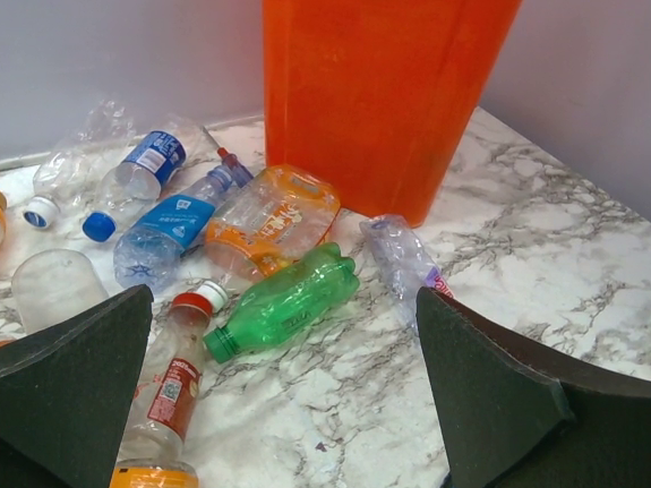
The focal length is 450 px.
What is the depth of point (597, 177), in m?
0.71
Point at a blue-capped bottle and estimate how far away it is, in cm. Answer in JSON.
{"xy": [127, 190], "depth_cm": 52.3}
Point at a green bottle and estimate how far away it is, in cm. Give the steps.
Pixel: (293, 297)
Opposite edges: (210, 353), (351, 259)
Size in the image = √((351 − 210)² + (353 − 259)²) = 169 px
True size ≈ 15.9 cm
Distance from the camera = focal length × true size / size in the image = 450 × 15.9 / 169 = 42.3 cm
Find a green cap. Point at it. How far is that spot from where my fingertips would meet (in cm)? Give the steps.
Where the fingertips would meet: pixel (283, 297), depth ≈ 14.9 cm
Green cap: pixel (221, 345), depth ≈ 39.9 cm
Forward = object depth − fingertip depth = 39.9 − 14.9 = 25.0 cm
Right of the fingertips ≈ -6.7 cm
Down from the fingertips ≈ 7.5 cm
Distance = √(forward² + right² + down²) = √(25.0² + (-6.7)² + 7.5²) = 26.9 cm
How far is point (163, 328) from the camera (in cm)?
40.4
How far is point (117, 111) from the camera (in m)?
0.61
